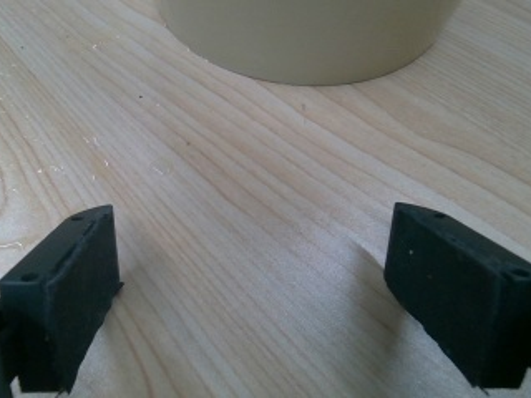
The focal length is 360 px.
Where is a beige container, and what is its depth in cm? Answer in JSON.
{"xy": [294, 42], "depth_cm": 12.3}
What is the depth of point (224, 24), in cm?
12.7
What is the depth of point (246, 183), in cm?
11.8
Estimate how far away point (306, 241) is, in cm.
10.8
